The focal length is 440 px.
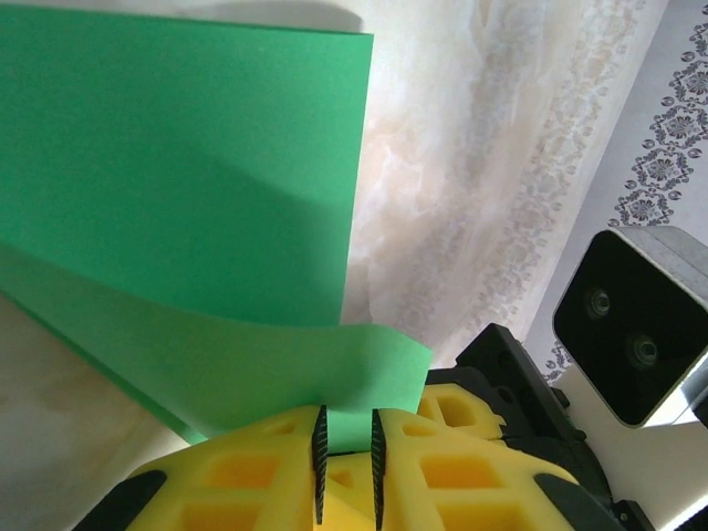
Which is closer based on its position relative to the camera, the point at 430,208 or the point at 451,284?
the point at 430,208

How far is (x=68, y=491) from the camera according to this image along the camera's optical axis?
7.2 centimetres

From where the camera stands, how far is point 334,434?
103 millimetres

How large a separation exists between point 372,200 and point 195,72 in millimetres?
64

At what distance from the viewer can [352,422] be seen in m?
0.101

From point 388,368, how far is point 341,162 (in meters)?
0.048

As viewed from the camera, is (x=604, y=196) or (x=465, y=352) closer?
(x=465, y=352)

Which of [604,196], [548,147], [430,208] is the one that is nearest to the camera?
[430,208]

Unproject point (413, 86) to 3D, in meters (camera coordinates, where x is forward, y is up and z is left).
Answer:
(0.115, 0.048, -0.018)

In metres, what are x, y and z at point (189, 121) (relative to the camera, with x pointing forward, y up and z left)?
(0.065, 0.022, 0.024)

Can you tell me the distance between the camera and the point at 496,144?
0.189m

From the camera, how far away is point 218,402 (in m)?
0.082

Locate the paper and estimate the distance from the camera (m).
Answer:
(177, 166), 0.067 m

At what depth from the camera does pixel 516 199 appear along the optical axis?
25.8cm

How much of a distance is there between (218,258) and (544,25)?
0.592 feet

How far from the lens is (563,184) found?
383 millimetres

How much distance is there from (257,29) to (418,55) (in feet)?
0.185

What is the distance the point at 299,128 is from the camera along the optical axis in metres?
0.085
